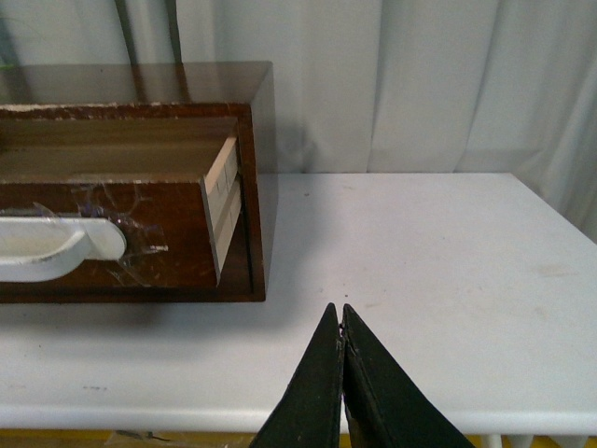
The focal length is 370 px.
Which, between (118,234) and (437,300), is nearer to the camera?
(118,234)

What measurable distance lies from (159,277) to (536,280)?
415mm

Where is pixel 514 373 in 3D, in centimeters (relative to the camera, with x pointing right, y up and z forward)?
(18.9, -12.8, 32.3)

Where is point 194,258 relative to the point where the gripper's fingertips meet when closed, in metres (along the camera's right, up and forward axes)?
(-0.073, 0.004, 0.130)

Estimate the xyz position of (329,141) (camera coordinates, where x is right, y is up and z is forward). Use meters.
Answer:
(0.053, 0.150, 0.640)

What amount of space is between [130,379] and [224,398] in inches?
3.40

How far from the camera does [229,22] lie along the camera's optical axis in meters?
0.537

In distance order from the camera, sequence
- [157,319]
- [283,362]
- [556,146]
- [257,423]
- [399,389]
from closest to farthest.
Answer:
[399,389] < [257,423] < [283,362] < [157,319] < [556,146]

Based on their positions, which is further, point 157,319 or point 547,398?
point 157,319

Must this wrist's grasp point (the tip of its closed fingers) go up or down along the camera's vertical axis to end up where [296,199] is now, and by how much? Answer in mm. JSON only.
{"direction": "up", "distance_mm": 70}

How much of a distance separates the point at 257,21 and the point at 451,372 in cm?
51.9

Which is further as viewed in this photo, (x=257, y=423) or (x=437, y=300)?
(x=437, y=300)

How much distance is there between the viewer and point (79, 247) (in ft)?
0.692

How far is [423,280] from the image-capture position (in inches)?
16.95

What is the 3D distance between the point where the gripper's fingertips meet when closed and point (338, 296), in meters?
0.313

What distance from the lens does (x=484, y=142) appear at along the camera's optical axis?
0.636 m

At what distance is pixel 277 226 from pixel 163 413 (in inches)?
11.58

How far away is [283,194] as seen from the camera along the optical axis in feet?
2.024

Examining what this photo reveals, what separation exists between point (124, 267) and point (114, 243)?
2.2 centimetres

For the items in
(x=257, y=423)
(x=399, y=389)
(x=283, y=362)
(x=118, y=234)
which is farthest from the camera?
(x=283, y=362)

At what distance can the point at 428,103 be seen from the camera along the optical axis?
1.945 ft

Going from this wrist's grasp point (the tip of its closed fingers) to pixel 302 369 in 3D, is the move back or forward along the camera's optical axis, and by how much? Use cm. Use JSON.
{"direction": "back", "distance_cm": 2.7}

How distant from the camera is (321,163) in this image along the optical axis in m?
0.670

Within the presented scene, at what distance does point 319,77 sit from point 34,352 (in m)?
0.505

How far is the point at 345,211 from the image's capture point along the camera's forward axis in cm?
56.7

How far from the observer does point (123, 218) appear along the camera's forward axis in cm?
21.6

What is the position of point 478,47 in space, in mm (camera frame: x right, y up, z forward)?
(264, 267, 542)
